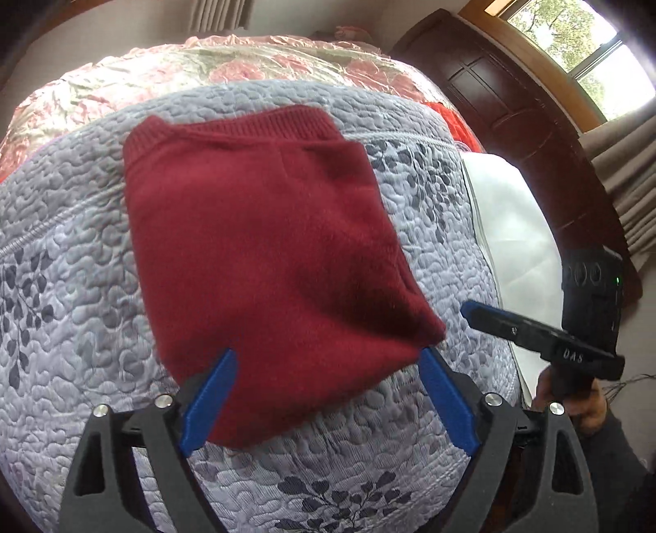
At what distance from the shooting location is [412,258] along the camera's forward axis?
0.300 metres

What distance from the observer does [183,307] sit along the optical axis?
16.0cm

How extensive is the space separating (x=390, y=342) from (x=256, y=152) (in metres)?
0.215

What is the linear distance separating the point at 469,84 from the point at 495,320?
1305 millimetres

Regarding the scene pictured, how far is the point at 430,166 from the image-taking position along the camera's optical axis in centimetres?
36.2

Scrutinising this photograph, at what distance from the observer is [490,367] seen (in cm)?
32.0

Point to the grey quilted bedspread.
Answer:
(74, 287)

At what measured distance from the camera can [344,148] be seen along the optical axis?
0.240 metres

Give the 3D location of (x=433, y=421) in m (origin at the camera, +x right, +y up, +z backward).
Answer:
(0.130, -0.176, -0.256)

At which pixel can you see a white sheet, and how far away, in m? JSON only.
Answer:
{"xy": [517, 230], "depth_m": 0.467}

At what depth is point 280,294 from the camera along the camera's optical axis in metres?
0.184

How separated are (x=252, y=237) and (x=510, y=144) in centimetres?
117.7

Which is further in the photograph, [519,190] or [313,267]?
[519,190]

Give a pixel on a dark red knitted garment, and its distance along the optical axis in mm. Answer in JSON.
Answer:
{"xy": [263, 250], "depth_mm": 186}

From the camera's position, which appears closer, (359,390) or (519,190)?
(359,390)

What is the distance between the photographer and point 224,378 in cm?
10.0

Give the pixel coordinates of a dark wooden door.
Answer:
(513, 103)

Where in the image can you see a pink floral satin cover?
[205,70]

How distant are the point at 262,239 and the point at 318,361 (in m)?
0.102

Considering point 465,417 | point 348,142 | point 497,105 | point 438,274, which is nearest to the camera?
point 465,417

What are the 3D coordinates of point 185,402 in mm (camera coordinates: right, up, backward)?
(-50, -43, -70)

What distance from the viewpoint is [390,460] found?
223 millimetres
